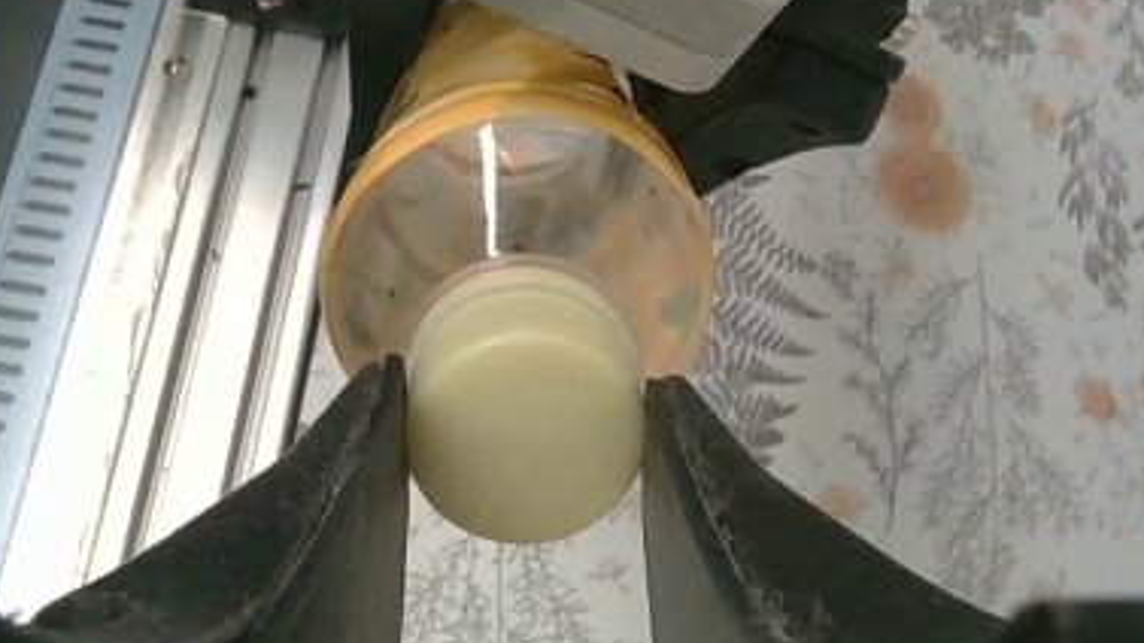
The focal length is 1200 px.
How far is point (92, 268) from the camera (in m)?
0.472
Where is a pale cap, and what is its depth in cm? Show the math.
Location: (520, 401)
Opposite edges: (526, 256), (526, 541)
Size in the image = 541 - 256 = 285 px
Physical size: about 3.6 cm
Depth = focal length * physical size / size in the image = 1200 * 3.6 / 285 = 15.2 cm
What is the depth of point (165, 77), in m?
0.506
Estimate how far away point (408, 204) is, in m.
0.174
